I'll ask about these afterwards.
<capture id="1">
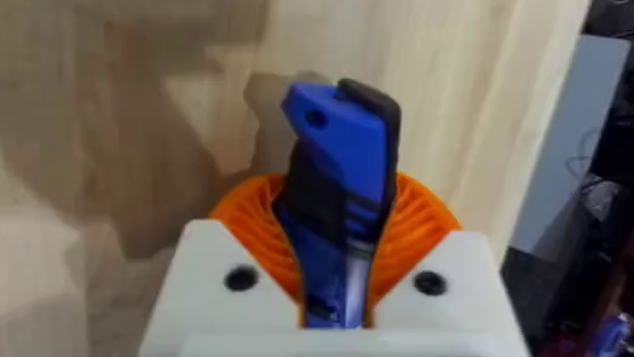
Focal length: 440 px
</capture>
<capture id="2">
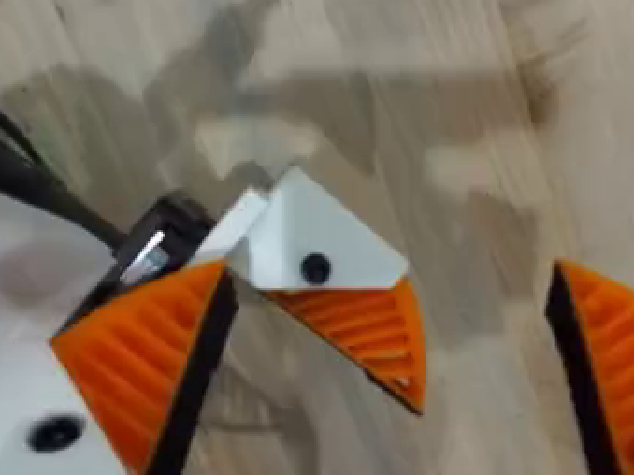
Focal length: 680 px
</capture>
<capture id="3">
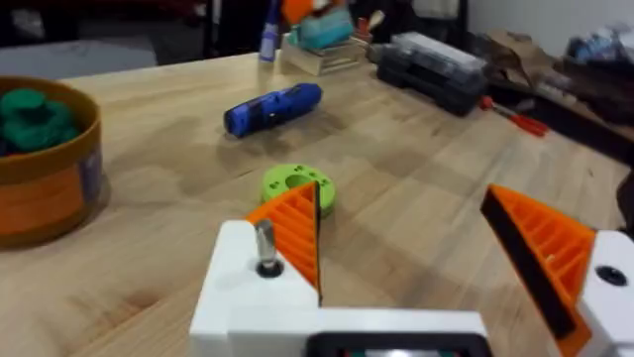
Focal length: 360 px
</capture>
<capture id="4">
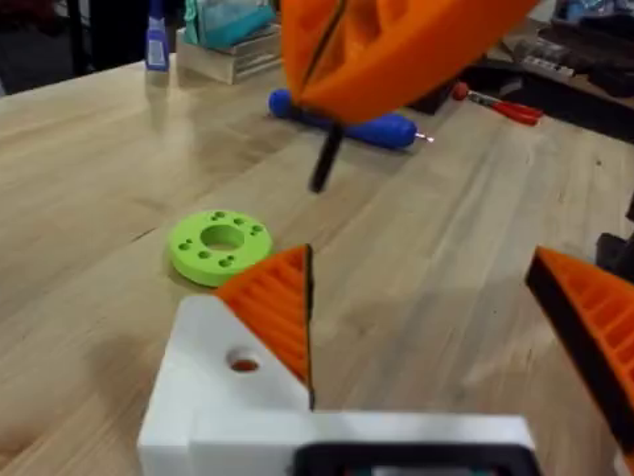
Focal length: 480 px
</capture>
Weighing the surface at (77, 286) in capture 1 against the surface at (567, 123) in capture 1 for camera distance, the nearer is the surface at (77, 286) in capture 1.
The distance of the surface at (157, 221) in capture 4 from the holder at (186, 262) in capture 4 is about 3.4 inches.
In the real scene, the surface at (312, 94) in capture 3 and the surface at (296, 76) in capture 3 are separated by 6.5 inches, point to point.
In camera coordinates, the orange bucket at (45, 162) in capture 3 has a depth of 10.4 inches.
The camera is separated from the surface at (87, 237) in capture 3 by 12.9 inches.
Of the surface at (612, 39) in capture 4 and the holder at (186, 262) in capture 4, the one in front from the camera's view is the holder at (186, 262) in capture 4.
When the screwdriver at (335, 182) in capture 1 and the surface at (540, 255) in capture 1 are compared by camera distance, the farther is the surface at (540, 255) in capture 1.
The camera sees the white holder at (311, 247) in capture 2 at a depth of 9.3 inches.
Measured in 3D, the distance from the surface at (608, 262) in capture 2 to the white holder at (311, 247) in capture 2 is 9.6 inches.
